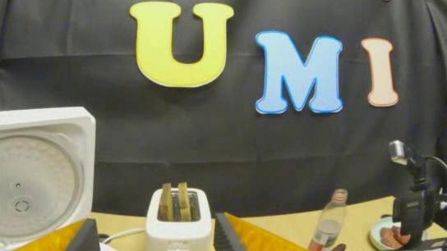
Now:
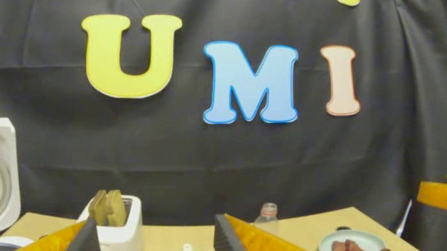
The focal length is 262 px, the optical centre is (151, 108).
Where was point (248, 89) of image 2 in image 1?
[298, 79]
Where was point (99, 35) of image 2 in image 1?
[149, 22]
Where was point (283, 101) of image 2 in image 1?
[330, 91]
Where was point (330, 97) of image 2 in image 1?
[372, 88]
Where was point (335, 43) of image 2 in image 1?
[374, 36]
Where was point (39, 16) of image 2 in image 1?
[82, 3]
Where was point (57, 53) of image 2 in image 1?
[103, 41]
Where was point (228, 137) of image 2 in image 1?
[279, 127]
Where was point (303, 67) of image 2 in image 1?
[347, 58]
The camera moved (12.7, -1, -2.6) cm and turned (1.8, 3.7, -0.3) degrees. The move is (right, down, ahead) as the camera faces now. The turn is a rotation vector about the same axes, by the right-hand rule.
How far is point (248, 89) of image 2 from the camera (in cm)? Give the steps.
In image 1: (298, 79)
Lens distortion: too large to triangulate
Depth by eye ~ 91.2 cm
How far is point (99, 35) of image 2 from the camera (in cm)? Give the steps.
In image 1: (149, 22)
Lens distortion: too large to triangulate
Depth by eye ~ 90.9 cm
